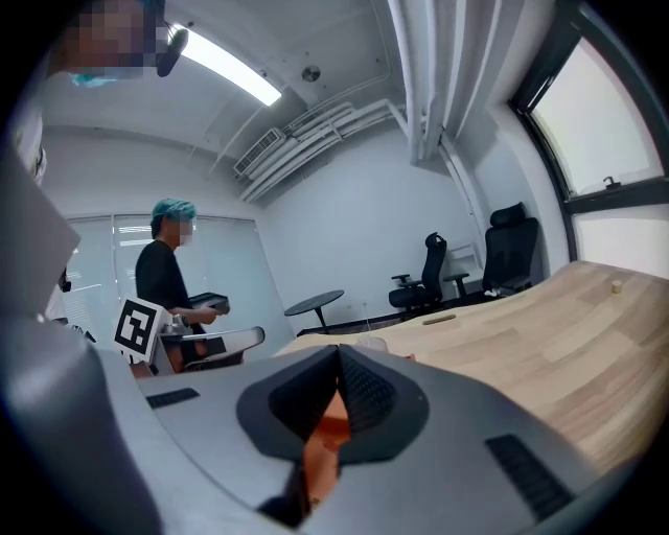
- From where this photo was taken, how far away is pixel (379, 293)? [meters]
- About 2.175 m.
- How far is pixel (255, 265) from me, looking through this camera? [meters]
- About 2.411 m.
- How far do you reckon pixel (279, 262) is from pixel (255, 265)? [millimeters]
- About 443 mm.
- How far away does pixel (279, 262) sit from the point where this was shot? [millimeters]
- About 2731 mm.
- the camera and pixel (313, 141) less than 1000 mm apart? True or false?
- False.
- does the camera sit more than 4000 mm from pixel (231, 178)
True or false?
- False.
